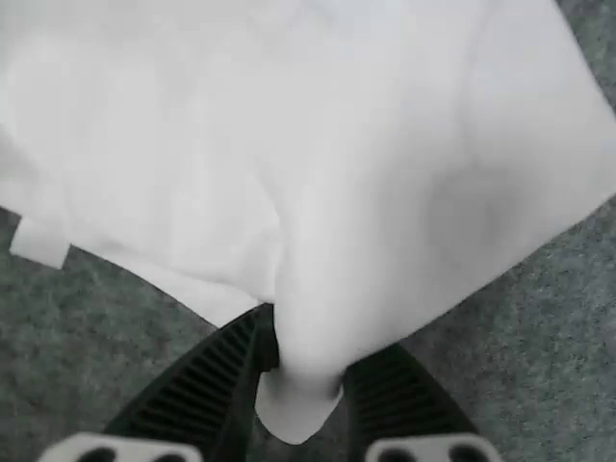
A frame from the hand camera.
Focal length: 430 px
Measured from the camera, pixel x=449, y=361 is 19.4 cm away.
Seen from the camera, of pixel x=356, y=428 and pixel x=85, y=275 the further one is pixel x=85, y=275.
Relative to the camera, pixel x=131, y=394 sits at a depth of 18.1 cm.
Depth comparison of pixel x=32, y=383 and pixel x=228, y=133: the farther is pixel x=32, y=383.
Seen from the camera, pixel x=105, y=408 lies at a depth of 18.1 cm.
